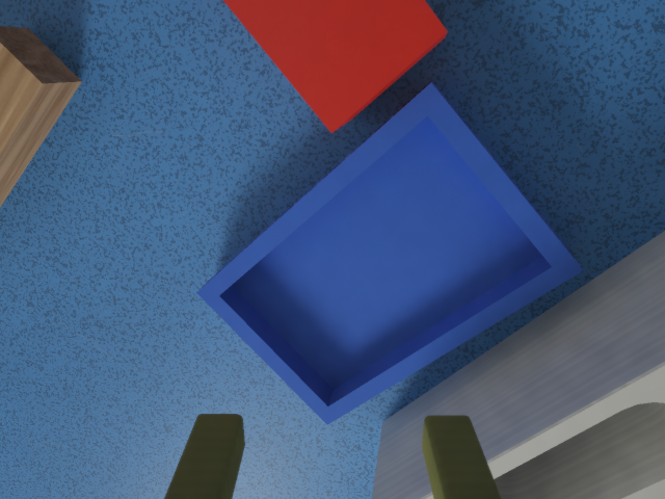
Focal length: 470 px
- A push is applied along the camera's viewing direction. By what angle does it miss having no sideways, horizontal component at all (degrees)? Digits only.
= 25
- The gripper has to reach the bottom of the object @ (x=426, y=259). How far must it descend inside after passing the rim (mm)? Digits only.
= 10
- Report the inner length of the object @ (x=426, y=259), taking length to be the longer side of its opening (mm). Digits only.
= 92
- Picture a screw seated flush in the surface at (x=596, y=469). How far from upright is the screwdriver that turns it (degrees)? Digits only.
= 90
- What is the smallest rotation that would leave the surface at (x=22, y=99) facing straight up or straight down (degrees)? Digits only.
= 0
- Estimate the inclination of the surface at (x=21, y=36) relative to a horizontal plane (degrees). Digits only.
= 90
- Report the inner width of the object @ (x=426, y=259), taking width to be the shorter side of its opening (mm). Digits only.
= 57
